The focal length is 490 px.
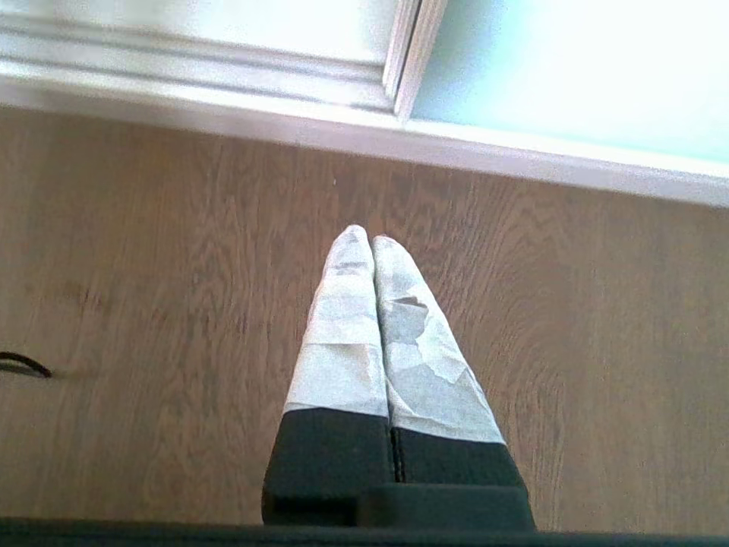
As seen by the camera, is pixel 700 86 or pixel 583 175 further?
pixel 583 175

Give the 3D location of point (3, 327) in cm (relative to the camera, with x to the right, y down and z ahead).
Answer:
(-49.0, 7.3, 60.7)

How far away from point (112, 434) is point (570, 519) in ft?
2.00

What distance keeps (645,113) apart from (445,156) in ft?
0.82

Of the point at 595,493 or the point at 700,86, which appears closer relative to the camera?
the point at 700,86

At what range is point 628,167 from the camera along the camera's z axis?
713 millimetres

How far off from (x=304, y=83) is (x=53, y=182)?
38.8 cm

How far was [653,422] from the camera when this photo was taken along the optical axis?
27.28 inches

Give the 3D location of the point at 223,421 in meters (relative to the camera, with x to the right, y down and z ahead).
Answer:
(-0.187, 0.195, 0.621)

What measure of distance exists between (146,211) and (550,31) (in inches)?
21.46

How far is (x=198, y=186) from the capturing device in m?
0.68

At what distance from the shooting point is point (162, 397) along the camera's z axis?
0.62m

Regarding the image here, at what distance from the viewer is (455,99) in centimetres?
59.4

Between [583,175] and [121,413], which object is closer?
[121,413]

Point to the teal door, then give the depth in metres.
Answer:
(593,76), 0.535 metres

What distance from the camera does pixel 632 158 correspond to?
26.99 inches

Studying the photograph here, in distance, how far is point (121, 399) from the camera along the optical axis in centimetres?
60.9

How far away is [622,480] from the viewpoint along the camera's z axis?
669 millimetres
